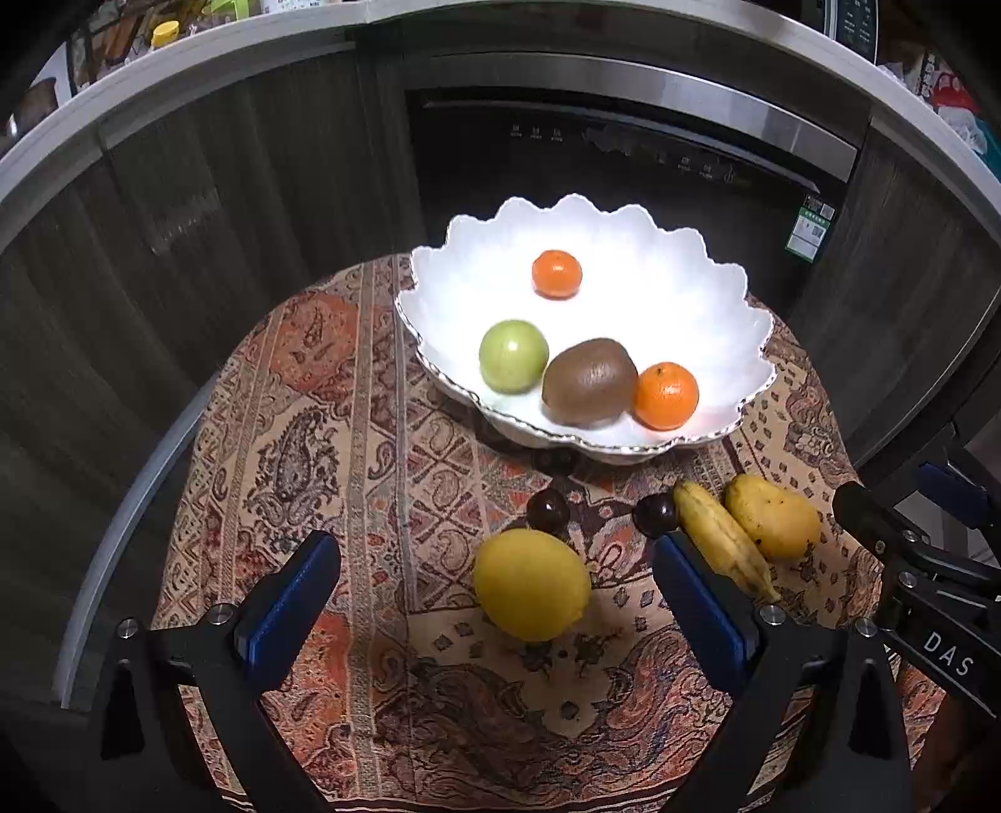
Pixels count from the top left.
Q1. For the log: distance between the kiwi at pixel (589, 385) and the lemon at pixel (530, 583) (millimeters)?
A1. 123

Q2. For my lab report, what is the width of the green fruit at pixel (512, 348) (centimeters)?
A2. 4.7

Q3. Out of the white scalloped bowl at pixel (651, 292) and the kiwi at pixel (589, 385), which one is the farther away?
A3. white scalloped bowl

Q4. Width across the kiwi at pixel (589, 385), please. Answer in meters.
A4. 0.065

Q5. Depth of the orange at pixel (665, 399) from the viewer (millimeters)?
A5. 233

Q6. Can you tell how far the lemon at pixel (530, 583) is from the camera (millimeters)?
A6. 167

